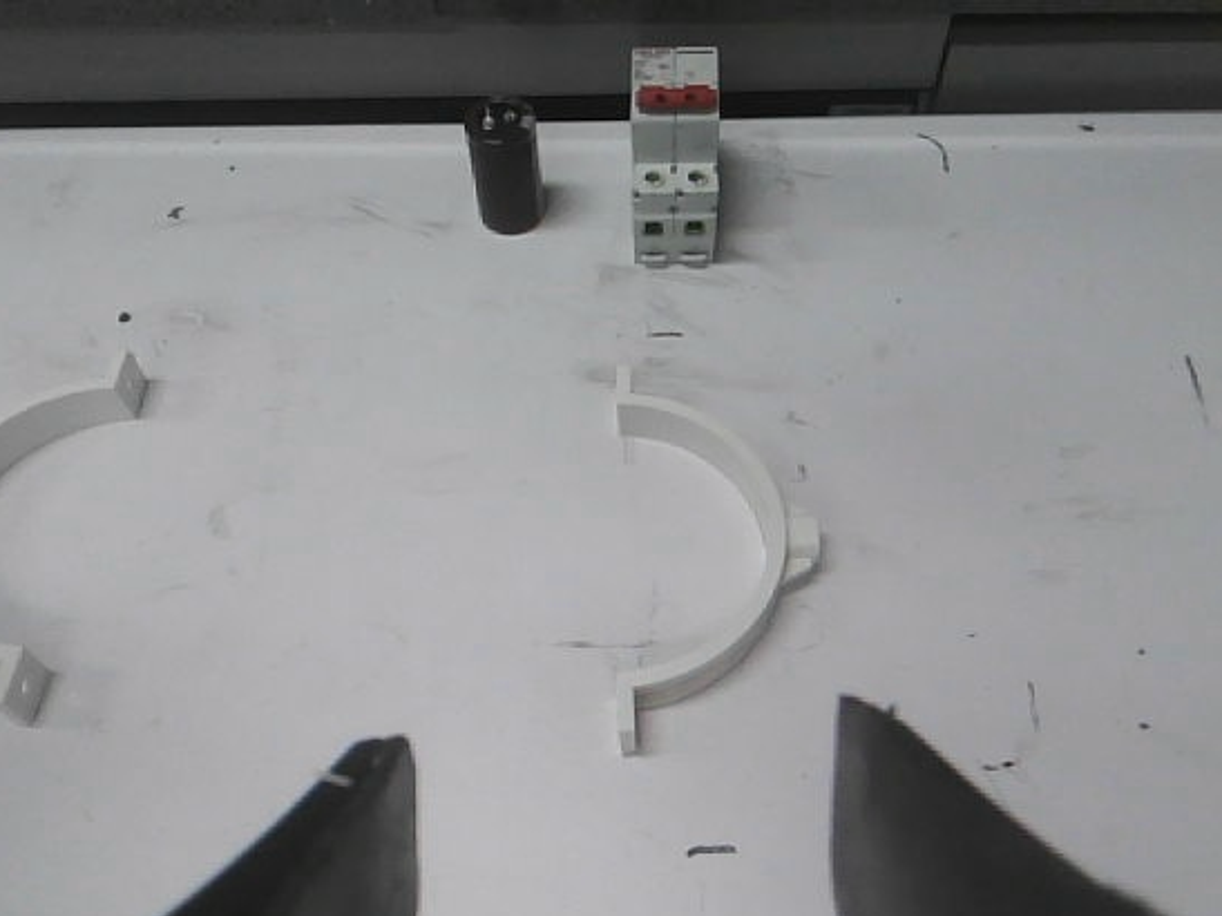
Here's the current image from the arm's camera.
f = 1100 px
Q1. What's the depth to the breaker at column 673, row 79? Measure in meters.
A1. 0.440 m

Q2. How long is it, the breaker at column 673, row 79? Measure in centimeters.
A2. 8.5 cm

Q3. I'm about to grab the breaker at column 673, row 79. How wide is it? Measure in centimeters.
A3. 3.4 cm

